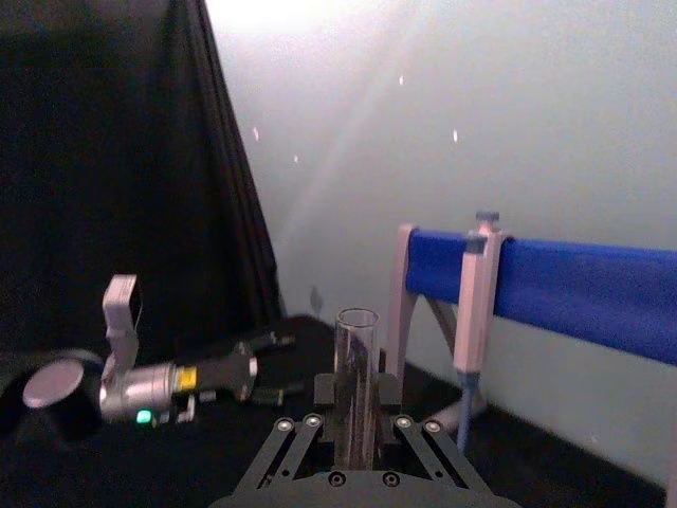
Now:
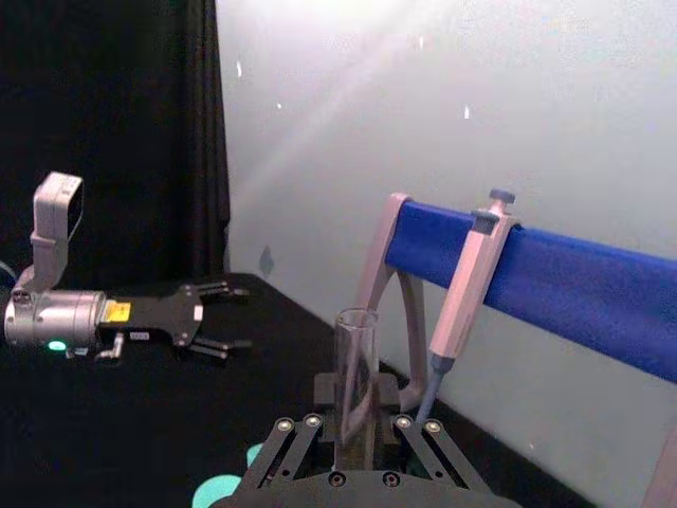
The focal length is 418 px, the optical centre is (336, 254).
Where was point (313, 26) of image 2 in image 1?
[309, 84]
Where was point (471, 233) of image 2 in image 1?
[465, 253]
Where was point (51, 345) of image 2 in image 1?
[139, 417]
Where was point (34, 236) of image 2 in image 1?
[108, 332]
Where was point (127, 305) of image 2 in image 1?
[193, 370]
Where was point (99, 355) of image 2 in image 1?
[178, 419]
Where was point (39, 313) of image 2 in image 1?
[125, 392]
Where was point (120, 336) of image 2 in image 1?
[191, 399]
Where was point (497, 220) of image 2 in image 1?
[486, 238]
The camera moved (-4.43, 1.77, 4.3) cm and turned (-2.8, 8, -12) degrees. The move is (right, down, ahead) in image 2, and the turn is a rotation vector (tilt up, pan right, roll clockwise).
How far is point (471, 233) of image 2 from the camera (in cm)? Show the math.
Match in image 1: (465, 253)
Lens distortion: small
With the camera's turn undone = (465, 253) rotated by (2.8, -8, 12) degrees = (403, 253)
Disparity in x = 403 - 471 = -68 px
Pixels from centre = 403 - 336 = 67 px
Depth = (focal length * move right - pixels from centre * move ahead) / disparity = (418 * (-4.43) - 67 * 4.3) / (-68) = (-1851.74 - 288.1) / (-68) = -2139.84 / (-68) = 31.5 cm
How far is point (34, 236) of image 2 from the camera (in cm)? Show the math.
Match in image 1: (108, 332)
Lens distortion: small
With the camera's turn undone = (108, 332) rotated by (2.8, -8, 12) degrees = (17, 258)
Disparity in y = 258 - 236 = 22 px
Pixels from centre = 258 - 254 = 4 px
Depth = (focal length * move down - pixels from centre * move ahead) / disparity = (418 * 1.77 - 4 * 4.3) / 22 = (739.86 - 17.2) / 22 = 722.66 / 22 = 32.8 cm
